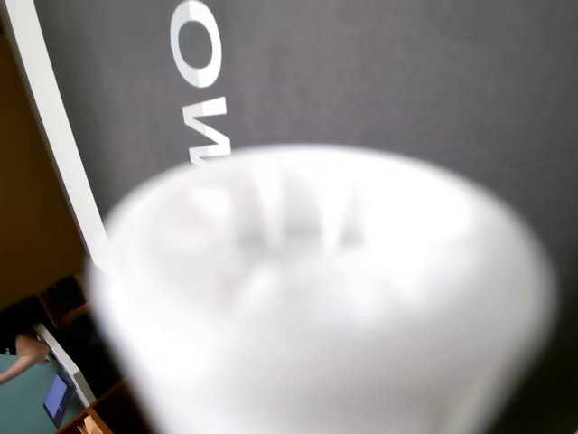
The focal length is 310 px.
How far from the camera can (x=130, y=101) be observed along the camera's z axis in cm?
21.6

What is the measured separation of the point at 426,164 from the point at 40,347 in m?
1.89

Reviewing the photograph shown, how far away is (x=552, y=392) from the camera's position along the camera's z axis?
0.12 m

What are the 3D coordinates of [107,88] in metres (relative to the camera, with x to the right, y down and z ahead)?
(-0.130, -0.096, 0.227)

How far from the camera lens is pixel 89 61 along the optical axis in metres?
0.23

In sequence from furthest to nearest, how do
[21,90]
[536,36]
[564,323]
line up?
[21,90]
[564,323]
[536,36]

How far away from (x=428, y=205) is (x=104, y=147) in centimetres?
26.3

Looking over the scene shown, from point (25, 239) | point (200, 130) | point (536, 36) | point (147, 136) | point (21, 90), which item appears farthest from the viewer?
point (25, 239)

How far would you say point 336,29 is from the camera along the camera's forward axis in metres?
0.12

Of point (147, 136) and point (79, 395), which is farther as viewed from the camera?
point (79, 395)

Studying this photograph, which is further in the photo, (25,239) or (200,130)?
(25,239)

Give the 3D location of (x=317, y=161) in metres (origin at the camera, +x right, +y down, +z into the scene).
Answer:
(0.014, -0.027, 0.142)

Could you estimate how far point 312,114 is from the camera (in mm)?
135

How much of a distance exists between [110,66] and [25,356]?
172.2 cm

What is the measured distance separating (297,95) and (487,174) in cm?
8.0

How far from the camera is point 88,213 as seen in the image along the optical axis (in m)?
0.36

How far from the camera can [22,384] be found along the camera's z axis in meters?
1.74

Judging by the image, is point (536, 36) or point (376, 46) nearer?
point (536, 36)

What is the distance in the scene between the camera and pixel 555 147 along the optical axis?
90 mm

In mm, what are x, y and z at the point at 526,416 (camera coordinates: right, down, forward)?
(99, 81, 127)

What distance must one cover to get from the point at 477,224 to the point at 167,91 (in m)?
0.18

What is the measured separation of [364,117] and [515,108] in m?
0.05

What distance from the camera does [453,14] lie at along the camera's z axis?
0.304 ft
